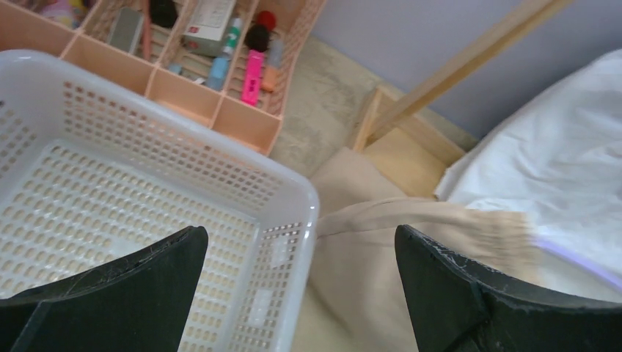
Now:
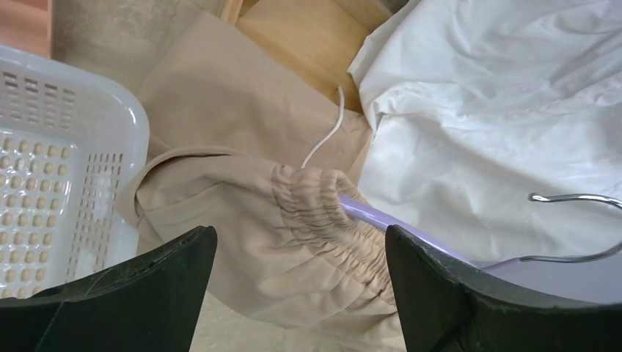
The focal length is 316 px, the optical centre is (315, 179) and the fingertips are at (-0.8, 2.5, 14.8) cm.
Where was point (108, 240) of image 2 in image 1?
[287, 276]
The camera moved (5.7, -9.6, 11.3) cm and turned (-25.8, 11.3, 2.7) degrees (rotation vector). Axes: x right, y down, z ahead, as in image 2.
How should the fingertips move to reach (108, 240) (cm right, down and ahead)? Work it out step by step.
Same point in image 1: (287, 276)
Lens distortion: small
Corrected for the turn = (287, 276) rotated by (25.8, -11.3, -2.7) degrees = (225, 134)
Disparity in x = 225 - 108 = 117 px
Pixels from centre = 225 - 315 = -90 px
Depth = (focal length × move right - pixels from centre × move ahead) / disparity = (316 × 5.7 - (-90) × 11.3) / 117 = (1801.2 - (-1017)) / 117 = 2818.2 / 117 = 24.1 cm
Right of the camera ≈ -16.0 cm
Down from the camera ≈ 4.7 cm
Offset = (right, down, depth) - fingertips = (-16.0, 4.7, 24.1) - (-0.8, 2.5, 14.8) = (-15.2, 2.2, 9.3) cm
Would the fingertips close on that exact spot? no
